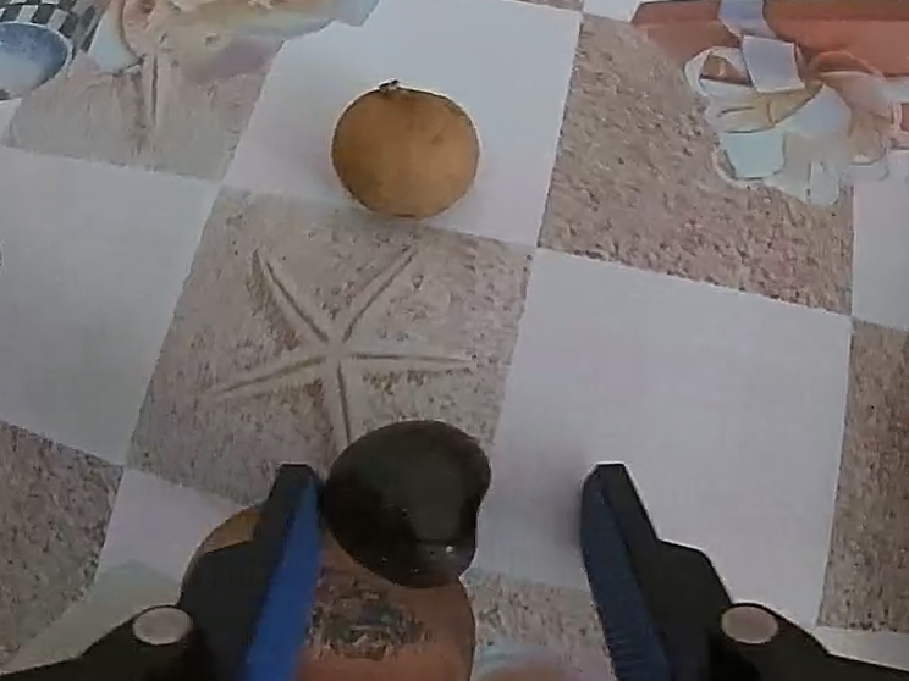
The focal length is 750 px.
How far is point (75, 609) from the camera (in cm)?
12.2
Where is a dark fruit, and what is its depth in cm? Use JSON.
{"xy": [403, 492], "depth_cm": 11.2}
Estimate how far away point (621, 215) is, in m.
0.146
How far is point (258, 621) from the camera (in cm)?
8.0
